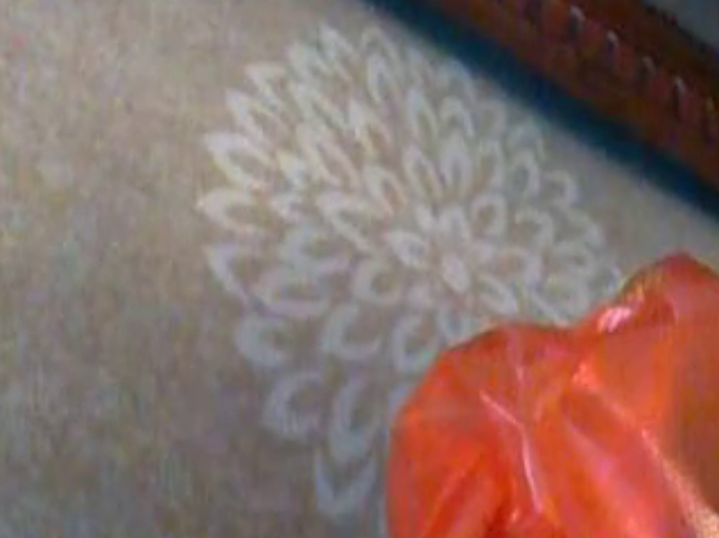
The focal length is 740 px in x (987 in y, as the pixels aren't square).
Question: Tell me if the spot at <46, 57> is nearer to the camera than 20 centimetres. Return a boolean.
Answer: false

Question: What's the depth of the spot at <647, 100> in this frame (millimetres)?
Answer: roughly 715 millimetres

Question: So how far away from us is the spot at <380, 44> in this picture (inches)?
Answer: roughly 28.7 inches

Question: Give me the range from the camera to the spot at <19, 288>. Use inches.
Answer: roughly 18.0 inches

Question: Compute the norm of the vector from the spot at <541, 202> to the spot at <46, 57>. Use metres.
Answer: roughly 0.456 metres

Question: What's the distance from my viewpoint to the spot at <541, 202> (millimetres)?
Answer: roughly 738 millimetres

